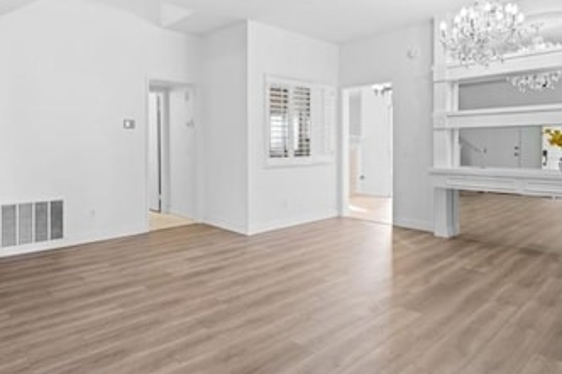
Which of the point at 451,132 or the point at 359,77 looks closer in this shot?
the point at 451,132

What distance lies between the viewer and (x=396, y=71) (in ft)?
18.4

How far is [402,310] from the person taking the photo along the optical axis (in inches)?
116

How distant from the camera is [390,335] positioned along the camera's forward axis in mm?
2576

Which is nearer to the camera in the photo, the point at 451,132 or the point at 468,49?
the point at 468,49

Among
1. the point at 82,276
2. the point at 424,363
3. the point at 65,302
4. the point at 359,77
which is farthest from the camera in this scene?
the point at 359,77

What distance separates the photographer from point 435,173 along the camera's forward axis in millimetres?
5079

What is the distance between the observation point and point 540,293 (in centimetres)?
338

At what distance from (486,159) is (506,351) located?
3154mm

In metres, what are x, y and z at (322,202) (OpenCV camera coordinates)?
(0.59, 0.19, 6.30)

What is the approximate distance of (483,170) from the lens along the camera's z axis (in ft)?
15.6

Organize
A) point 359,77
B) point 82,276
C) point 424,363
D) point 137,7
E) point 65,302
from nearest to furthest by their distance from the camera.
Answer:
point 424,363 < point 65,302 < point 82,276 < point 137,7 < point 359,77

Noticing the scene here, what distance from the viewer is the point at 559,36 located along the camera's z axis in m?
4.46

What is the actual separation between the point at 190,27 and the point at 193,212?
107 inches

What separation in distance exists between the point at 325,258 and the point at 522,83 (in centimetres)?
305

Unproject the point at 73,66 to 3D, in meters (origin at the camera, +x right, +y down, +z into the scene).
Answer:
(-2.48, -1.44, 4.26)

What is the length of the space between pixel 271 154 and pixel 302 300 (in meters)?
2.78

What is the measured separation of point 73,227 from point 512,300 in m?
4.36

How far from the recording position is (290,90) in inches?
222

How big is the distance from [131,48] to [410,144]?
4.02 meters

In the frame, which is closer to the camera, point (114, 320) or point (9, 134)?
point (114, 320)

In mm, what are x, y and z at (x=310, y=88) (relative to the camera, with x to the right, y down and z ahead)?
(410, -1551, 5935)

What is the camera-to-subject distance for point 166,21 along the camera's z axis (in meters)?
4.83
